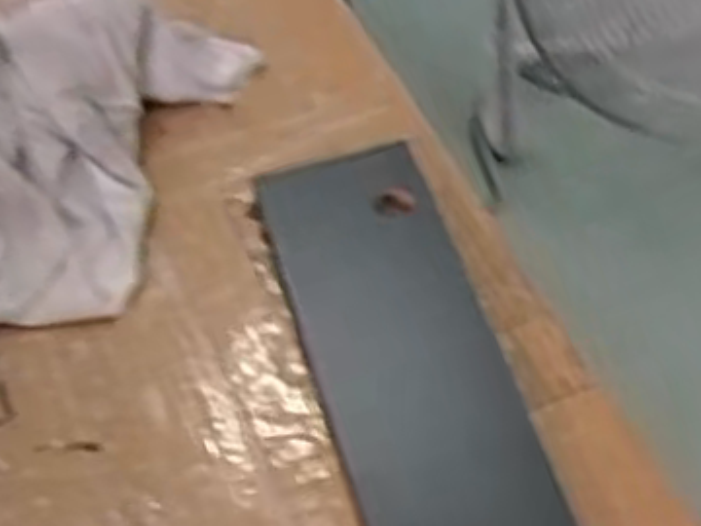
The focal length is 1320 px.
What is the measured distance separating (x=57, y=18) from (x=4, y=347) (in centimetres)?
12.9

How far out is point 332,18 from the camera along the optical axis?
56.4 cm

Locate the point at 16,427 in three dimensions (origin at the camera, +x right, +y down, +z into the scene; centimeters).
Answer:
(-11.3, 5.6, 43.9)

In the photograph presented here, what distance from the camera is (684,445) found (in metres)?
1.519

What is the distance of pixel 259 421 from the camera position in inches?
17.03

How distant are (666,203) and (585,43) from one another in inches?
8.02

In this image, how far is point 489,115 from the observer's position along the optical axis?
155.1 centimetres

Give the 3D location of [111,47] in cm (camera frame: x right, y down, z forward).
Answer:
(-9.1, -8.2, 50.3)

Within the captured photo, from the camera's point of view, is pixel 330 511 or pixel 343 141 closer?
pixel 330 511

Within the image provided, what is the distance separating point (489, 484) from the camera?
0.745 m

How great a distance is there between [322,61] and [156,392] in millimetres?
176

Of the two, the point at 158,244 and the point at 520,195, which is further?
the point at 520,195

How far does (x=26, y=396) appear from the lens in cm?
44.7

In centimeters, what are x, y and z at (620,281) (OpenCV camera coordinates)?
(31.0, 2.2, 153.5)

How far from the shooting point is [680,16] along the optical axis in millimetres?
1456

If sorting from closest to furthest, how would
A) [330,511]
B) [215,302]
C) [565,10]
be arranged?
[330,511] → [215,302] → [565,10]

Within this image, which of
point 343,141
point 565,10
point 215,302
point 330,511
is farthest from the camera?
point 565,10

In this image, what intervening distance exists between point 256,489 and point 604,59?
118.5 centimetres

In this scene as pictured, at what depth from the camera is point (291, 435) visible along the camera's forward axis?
43.0 cm

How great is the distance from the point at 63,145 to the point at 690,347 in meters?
1.157

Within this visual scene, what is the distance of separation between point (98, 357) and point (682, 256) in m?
1.180

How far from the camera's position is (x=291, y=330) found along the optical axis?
1.422 feet
